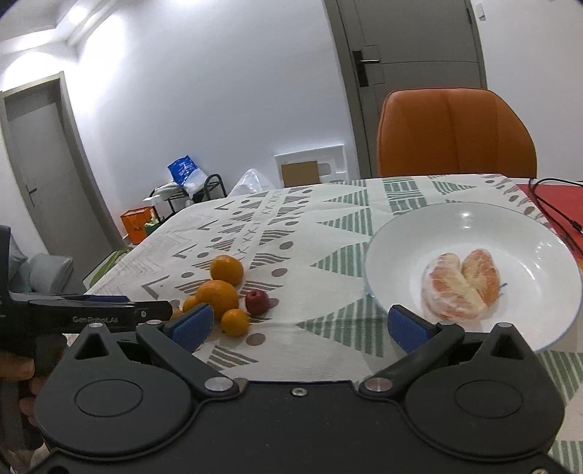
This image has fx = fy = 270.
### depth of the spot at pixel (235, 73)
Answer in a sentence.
The distance between the lens and the spot at pixel (235, 73) is 150.6 centimetres.

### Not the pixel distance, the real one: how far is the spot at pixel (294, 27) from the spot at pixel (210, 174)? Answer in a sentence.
Measured in 3D, the distance from the spot at pixel (294, 27) to the spot at pixel (210, 174) is 121.8 centimetres.

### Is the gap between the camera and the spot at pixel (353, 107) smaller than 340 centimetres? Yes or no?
Yes.

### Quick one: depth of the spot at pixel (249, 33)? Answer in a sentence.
The spot at pixel (249, 33) is at a depth of 133.1 centimetres.

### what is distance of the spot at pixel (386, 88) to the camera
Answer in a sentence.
Relative to the camera, the spot at pixel (386, 88) sits at a depth of 135.6 centimetres.

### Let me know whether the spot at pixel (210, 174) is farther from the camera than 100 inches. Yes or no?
No.

